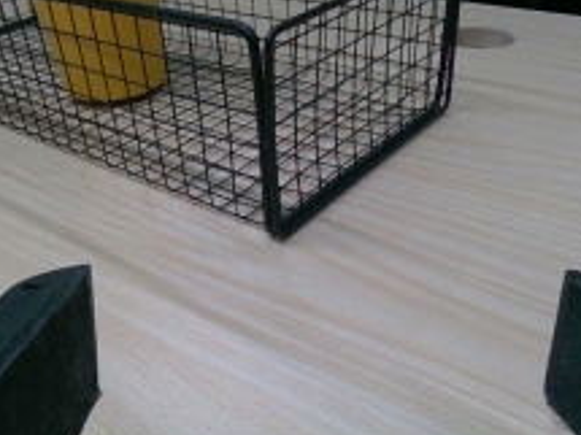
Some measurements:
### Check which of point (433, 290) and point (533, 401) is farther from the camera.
Point (433, 290).

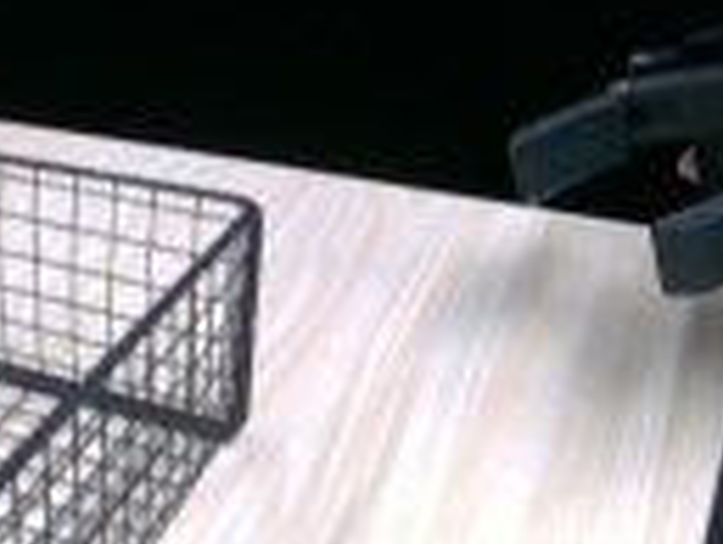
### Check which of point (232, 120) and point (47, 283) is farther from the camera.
Point (232, 120).

